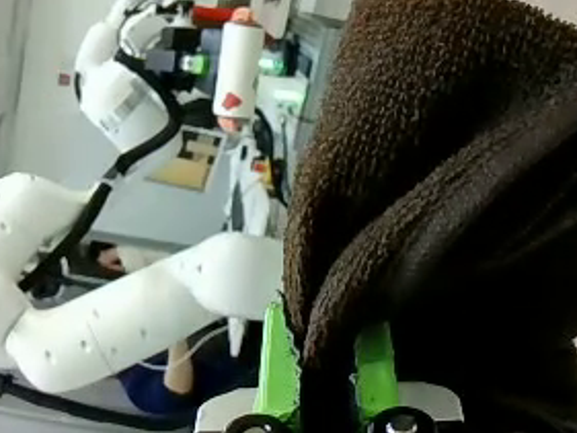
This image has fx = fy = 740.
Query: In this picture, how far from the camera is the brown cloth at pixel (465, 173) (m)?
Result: 0.115 meters
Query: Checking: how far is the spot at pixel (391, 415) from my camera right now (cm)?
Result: 10.2 centimeters
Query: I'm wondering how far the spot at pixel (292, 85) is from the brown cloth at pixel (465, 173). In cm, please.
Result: 233.4 centimeters
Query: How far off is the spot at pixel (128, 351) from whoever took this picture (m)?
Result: 0.935 meters
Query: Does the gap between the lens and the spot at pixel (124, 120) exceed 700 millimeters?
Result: yes
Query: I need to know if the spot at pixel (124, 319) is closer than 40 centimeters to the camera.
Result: no
